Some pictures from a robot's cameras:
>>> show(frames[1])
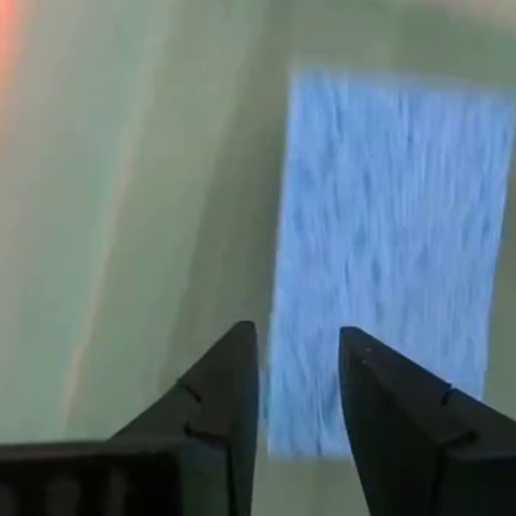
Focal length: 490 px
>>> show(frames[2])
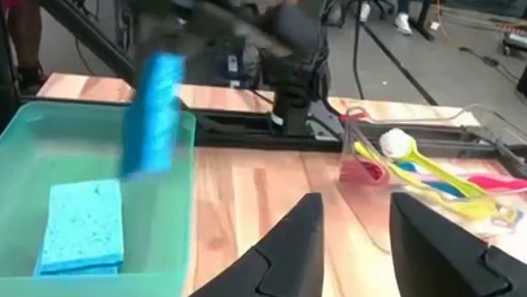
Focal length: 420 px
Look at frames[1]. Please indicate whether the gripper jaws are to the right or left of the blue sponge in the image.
left
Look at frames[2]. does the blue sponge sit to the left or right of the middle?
left
